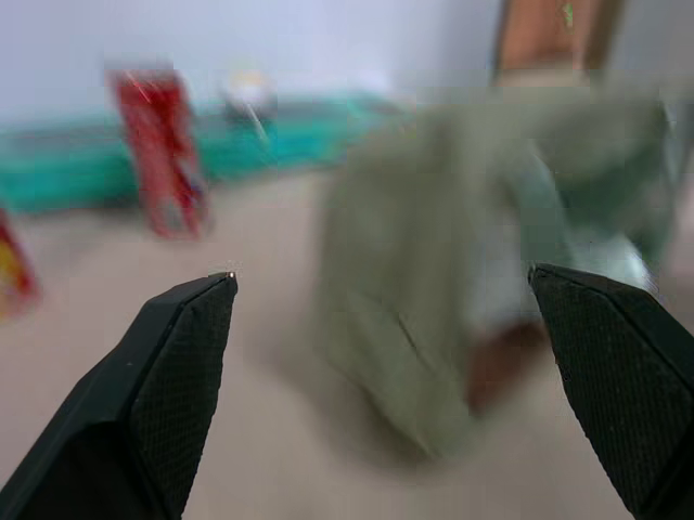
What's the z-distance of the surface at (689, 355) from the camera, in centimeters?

around 6.2 cm

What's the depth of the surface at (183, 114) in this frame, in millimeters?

around 348 mm

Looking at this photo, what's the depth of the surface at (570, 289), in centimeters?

around 8.6 cm

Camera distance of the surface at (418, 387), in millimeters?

around 188 mm

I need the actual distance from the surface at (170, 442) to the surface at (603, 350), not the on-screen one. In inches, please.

around 2.9 in

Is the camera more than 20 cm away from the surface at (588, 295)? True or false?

false

